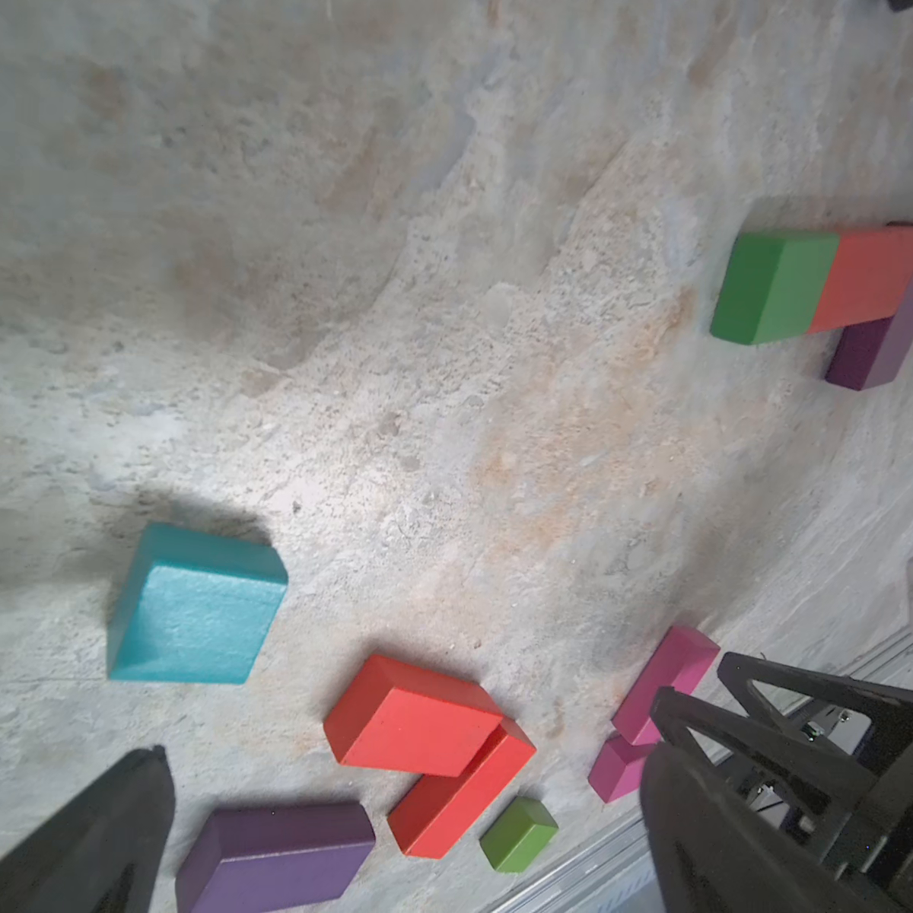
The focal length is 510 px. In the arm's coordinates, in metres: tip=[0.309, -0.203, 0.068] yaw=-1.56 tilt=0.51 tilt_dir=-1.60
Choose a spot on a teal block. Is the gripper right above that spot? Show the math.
Teal block: pixel (203, 594)
Spot straight below the gripper: (310, 586)
Error right in the image: about -0.026 m
Error up in the image: about 0.018 m
Image right, in the arm's axes = (cos(yaw), sin(yaw)) = (cos(-1.56), sin(-1.56)) = (0.011, -1.000)
Image up, in the arm's axes = (-sin(yaw), cos(yaw)) = (1.000, 0.011)
Move = error right * image right + error up * image up = -0.026 * (0.011, -1.000) + 0.018 * (1.000, 0.011) = (0.018, 0.026) m
New position = tip + move = (0.309, -0.203) + (0.018, 0.026) = (0.327, -0.177) m
Distance to move = sqrt(0.018^2 + 0.026^2) = 0.032 m
Lined up (within 0.02 m)? 0.032 >= 0.02, so no
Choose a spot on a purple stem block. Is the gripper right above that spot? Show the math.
Purple stem block: pixel (284, 857)
Spot straight below the gripper: (310, 586)
Error right in the image: about -0.020 m
Error up in the image: about -0.084 m
Image right, in the arm's axes = (cos(yaw), sin(yaw)) = (cos(-1.56), sin(-1.56)) = (0.011, -1.000)
Image up, in the arm's axes = (-sin(yaw), cos(yaw)) = (1.000, 0.011)
Move = error right * image right + error up * image up = -0.020 * (0.011, -1.000) + (-0.084) * (1.000, 0.011) = (-0.084, 0.019) m
New position = tip + move = (0.309, -0.203) + (-0.084, 0.019) = (0.225, -0.184) m
Distance to move = sqrt((-0.084)^2 + 0.019^2) = 0.086 m
Lined up (within 0.02 m)? 0.086 >= 0.02, so no
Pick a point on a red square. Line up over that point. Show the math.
Red square: pixel (878, 255)
Spot straight below the gripper: (310, 586)
Error right in the image: about 0.199 m
Error up in the image: about 0.071 m
Image right, in the arm's axes = (cos(yaw), sin(yaw)) = (cos(-1.56), sin(-1.56)) = (0.011, -1.000)
Image up, in the arm's axes = (-sin(yaw), cos(yaw)) = (1.000, 0.011)
Move = error right * image right + error up * image up = 0.199 * (0.011, -1.000) + 0.071 * (1.000, 0.011) = (0.073, -0.198) m
New position = tip + move = (0.309, -0.203) + (0.073, -0.198) = (0.382, -0.401) m
Distance to move = sqrt(0.073^2 + (-0.198)^2) = 0.211 m
Lined up before moving (within 0.02 m)? 0.211 >= 0.02, so no
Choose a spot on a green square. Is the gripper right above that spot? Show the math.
Green square: pixel (776, 274)
Spot straight below the gripper: (310, 586)
Error right in the image: about 0.144 m
Error up in the image: about 0.067 m
Image right, in the arm's axes = (cos(yaw), sin(yaw)) = (cos(-1.56), sin(-1.56)) = (0.011, -1.000)
Image up, in the arm's axes = (-sin(yaw), cos(yaw)) = (1.000, 0.011)
Move = error right * image right + error up * image up = 0.144 * (0.011, -1.000) + 0.067 * (1.000, 0.011) = (0.069, -0.143) m
New position = tip + move = (0.309, -0.203) + (0.069, -0.143) = (0.378, -0.346) m
Distance to move = sqrt(0.069^2 + (-0.143)^2) = 0.159 m
Lined up (within 0.02 m)? 0.159 >= 0.02, so no
